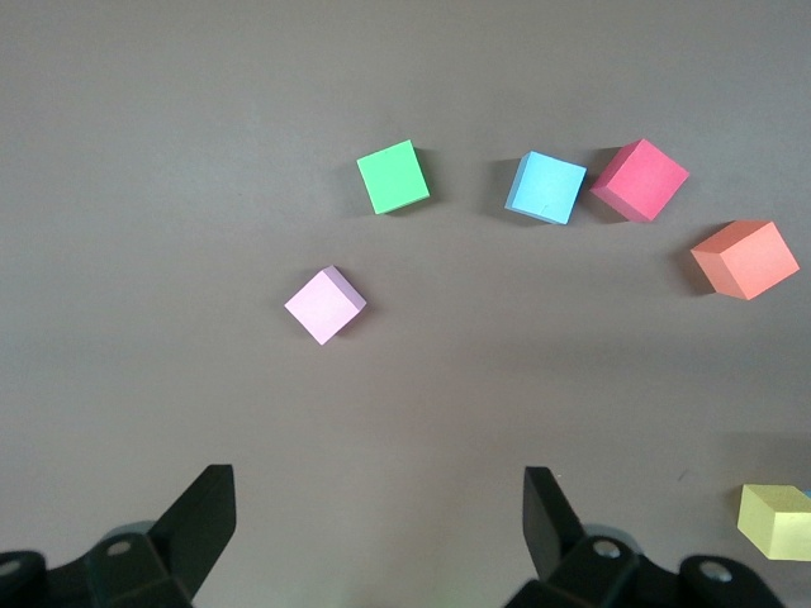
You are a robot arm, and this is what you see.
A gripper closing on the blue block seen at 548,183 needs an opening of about 6.5 cm.
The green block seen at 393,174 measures 6.0 cm across.
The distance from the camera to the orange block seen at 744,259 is 50.9 cm.
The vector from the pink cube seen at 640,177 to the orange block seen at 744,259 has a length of 14.0 cm.
